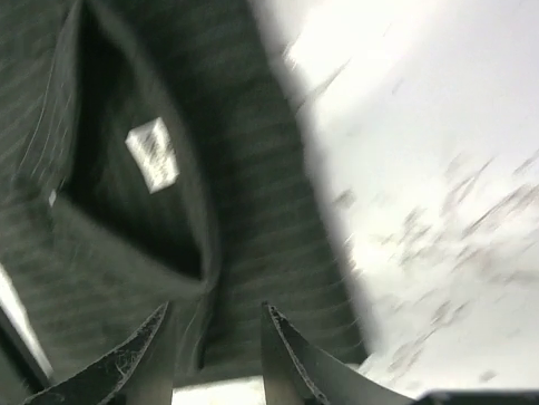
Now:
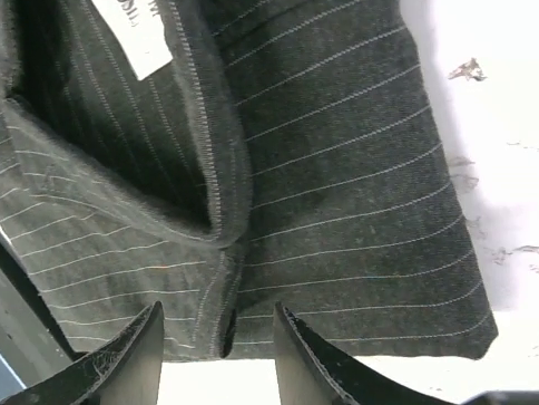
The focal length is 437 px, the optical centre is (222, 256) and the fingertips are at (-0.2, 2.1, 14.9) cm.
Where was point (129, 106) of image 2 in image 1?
[141, 206]
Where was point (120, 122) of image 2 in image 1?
[134, 213]
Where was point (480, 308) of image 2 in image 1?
[360, 332]
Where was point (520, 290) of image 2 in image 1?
[382, 324]
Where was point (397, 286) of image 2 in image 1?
[311, 318]
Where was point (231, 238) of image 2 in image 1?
[209, 288]
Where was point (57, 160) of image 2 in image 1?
[88, 236]
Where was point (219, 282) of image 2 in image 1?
[200, 317]
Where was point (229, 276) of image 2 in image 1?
[206, 313]
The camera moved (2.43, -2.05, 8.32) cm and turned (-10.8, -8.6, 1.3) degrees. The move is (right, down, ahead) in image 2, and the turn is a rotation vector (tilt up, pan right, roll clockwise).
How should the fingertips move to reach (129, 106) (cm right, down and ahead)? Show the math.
Same point in image 1: (141, 206)
Lens distortion: small
Without the rotation = (141, 206) rotated by (10.8, 8.6, -1.3) degrees = (204, 122)
Shift in x = 204 - 129 = 75 px
Pixels from centre = 204 - 222 = -18 px
Depth = (focal length · move right - pixels from centre · move ahead) / shift = (437 · 2.43 - (-18) · 8.32) / 75 = (1061.91 - (-149.76)) / 75 = 1211.67 / 75 = 16.2 cm
Right of the camera = (x - centre x) · depth / focal length = (129 - 222) · 16.2 / 437 = -3.4 cm
Down from the camera = (y - centre y) · depth / focal length = (106 - 256) · 16.2 / 437 = -5.6 cm
Offset = (right, down, depth) - fingertips = (-3.4, -5.6, 16.2) - (-0.2, 2.1, 14.9) = (-3.2, -7.7, 1.3) cm
If I closed now, would that point be between the fingertips? no
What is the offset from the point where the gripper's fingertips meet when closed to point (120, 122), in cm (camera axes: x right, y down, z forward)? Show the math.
Same point in image 1: (134, 213)
Lens distortion: small
Without the rotation = (134, 213) rotated by (10.8, 8.6, -1.3) degrees = (197, 130)
Shift in x = 197 - 120 = 77 px
Pixels from centre = 197 - 222 = -25 px
Depth = (focal length · move right - pixels from centre · move ahead) / shift = (437 · 2.43 - (-25) · 8.32) / 77 = (1061.91 - (-208)) / 77 = 1269.91 / 77 = 16.5 cm
Right of the camera = (x - centre x) · depth / focal length = (120 - 222) · 16.5 / 437 = -3.9 cm
Down from the camera = (y - centre y) · depth / focal length = (122 - 256) · 16.5 / 437 = -5.1 cm
Offset = (right, down, depth) - fingertips = (-3.9, -5.1, 16.5) - (-0.2, 2.1, 14.9) = (-3.7, -7.2, 1.6) cm
If I closed now, would that point be between the fingertips? no
